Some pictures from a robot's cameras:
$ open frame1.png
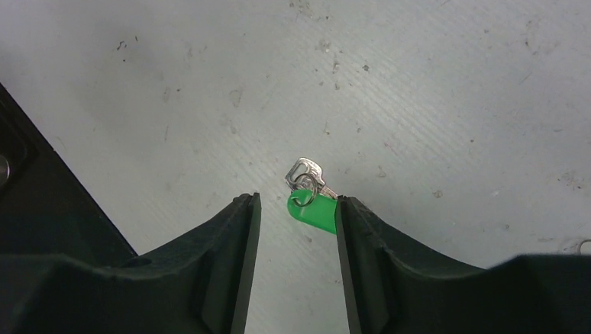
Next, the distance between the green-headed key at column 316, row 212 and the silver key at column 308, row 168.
3.0 centimetres.

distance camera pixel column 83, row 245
27.9 centimetres.

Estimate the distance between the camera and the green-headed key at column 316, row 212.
22.5 centimetres.

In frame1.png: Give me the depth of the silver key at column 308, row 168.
23.0 centimetres.

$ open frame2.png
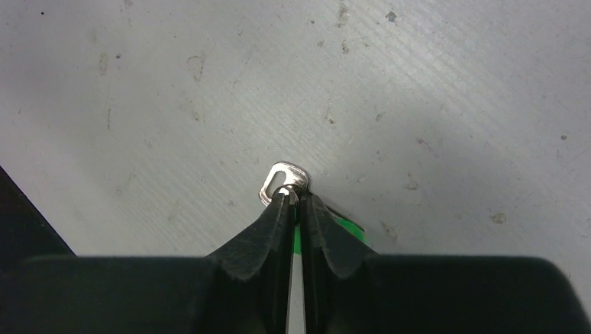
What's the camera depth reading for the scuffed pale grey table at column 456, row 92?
13.2 centimetres.

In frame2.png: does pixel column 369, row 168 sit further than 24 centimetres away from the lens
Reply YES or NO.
NO.

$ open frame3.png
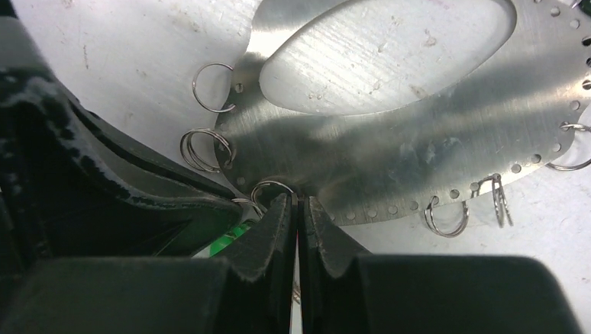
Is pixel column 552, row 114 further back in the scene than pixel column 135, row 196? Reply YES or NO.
YES.

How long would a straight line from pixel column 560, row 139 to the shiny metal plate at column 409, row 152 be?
6.9 centimetres.

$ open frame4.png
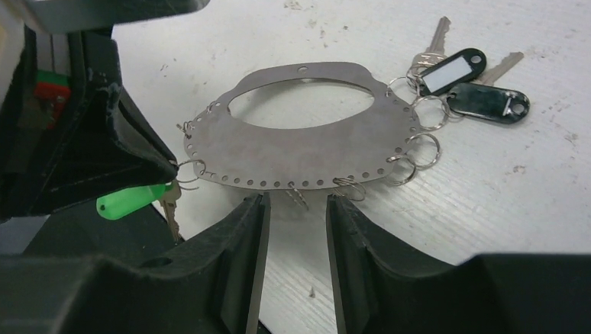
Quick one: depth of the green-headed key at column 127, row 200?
21.7 centimetres.

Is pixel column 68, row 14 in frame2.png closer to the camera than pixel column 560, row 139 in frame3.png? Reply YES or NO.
NO.

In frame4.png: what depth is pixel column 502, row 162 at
19.8 centimetres.

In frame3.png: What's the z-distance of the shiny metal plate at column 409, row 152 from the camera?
15.4 centimetres.

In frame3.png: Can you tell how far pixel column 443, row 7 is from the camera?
14.5 centimetres.

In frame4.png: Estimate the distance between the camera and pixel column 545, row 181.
18.7 centimetres.

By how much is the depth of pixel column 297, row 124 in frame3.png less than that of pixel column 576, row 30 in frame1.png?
2.9 centimetres.

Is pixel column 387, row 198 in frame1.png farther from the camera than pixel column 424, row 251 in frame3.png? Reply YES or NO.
YES.

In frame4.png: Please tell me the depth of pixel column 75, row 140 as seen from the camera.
13.9 centimetres.

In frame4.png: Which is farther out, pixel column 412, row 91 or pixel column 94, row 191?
Pixel column 412, row 91.

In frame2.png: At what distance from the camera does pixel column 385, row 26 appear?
13.6 centimetres.

